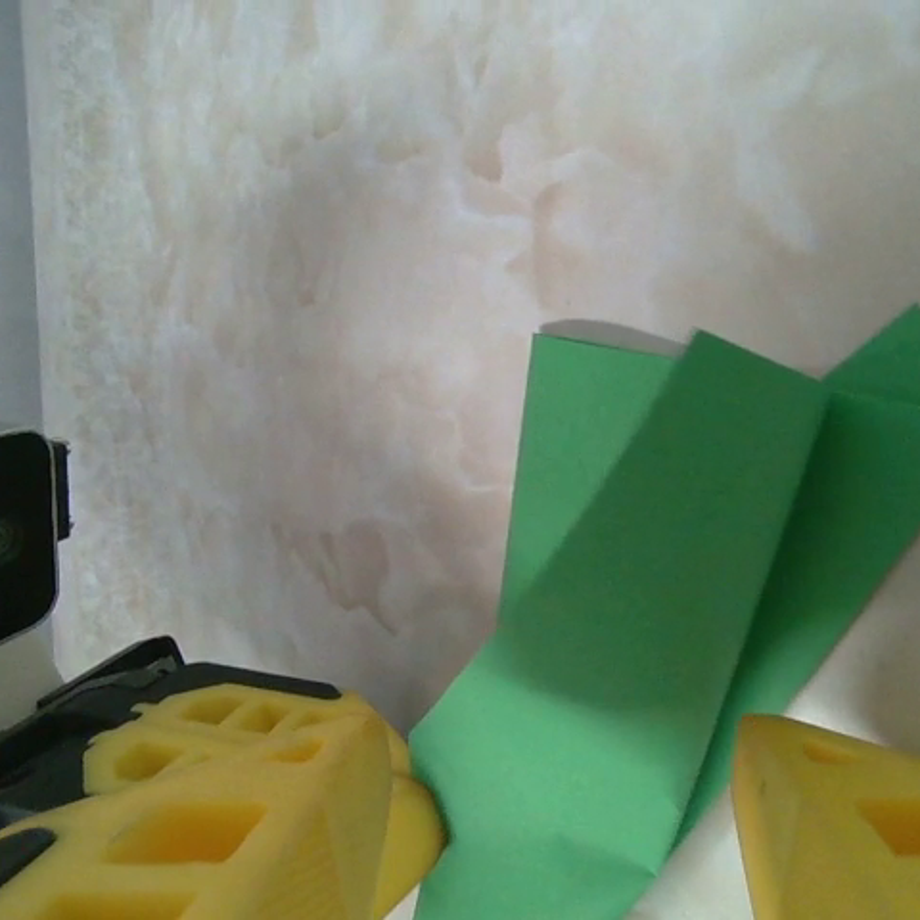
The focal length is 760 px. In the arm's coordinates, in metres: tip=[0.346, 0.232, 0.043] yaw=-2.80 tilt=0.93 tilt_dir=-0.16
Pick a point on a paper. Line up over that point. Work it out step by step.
Paper: at (577, 746)
Going straight down, the gripper lands at: (658, 717)
Gap right in the picture ≈ -0.013 m
Gap up in the picture ≈ -0.008 m
Picture right, in the arm's axes = (cos(yaw), sin(yaw)) = (cos(-2.80), sin(-2.80)) = (-0.942, -0.335)
Picture up, in the arm's axes = (-sin(yaw), cos(yaw)) = (0.335, -0.942)
Move = gap right · picture right + gap up · picture up = -0.013 · (-0.942, -0.335) + (-0.008) · (0.335, -0.942) = (0.010, 0.012) m
New position = tip + move = (0.346, 0.232) + (0.010, 0.012) = (0.356, 0.244) m
Length of the move = √(0.010² + 0.012²) = 0.016 m
Lined up to begin with (within 0.02 m)? 0.016 < 0.02, so yes
